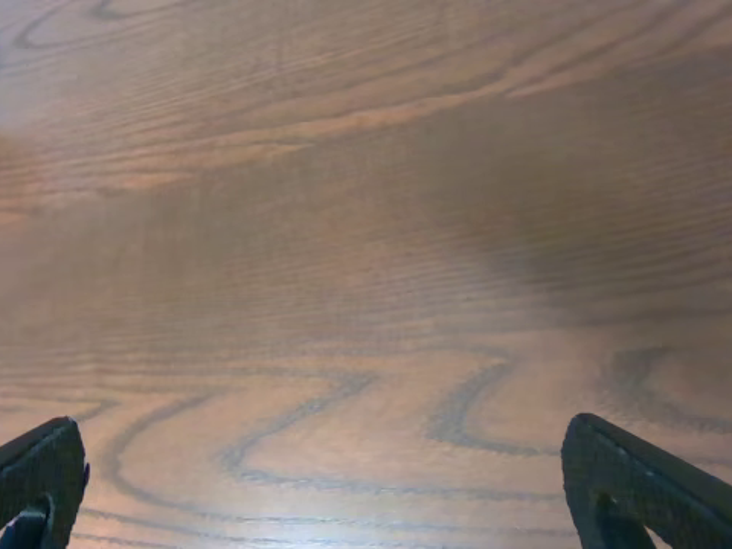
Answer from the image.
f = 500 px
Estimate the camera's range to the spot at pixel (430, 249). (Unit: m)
0.326
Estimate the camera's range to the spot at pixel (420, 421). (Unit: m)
0.293
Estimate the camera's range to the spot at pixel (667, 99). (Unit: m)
0.320
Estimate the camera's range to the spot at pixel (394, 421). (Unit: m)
0.296
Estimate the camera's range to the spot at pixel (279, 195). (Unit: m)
0.368
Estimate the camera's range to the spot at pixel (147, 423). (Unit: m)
0.334
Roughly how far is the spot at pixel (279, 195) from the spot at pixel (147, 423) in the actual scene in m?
0.189
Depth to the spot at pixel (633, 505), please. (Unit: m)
0.076
